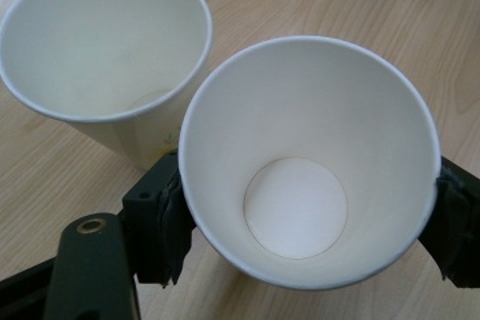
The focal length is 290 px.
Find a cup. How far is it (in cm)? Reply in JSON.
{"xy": [102, 59], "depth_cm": 13.9}
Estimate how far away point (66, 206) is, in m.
0.156
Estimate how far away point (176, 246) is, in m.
0.079
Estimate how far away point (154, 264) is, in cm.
7.4
